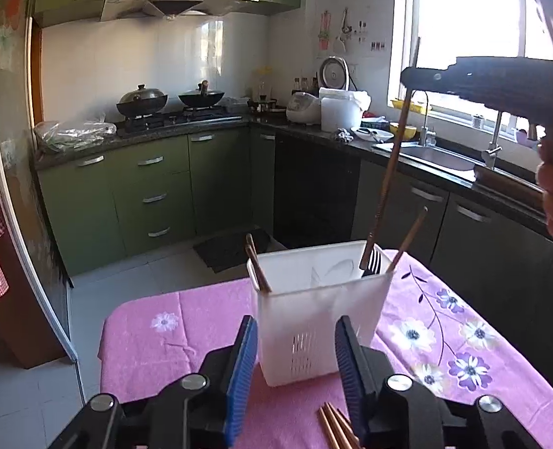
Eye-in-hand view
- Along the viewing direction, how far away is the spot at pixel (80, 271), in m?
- 1.55 m
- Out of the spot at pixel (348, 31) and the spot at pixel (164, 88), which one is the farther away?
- the spot at pixel (164, 88)
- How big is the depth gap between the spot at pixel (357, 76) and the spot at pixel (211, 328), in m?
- 1.28 m
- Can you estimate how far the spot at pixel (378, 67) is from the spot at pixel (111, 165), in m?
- 1.59 m
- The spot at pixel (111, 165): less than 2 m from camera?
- yes
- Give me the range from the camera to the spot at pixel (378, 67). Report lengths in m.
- 1.57 m
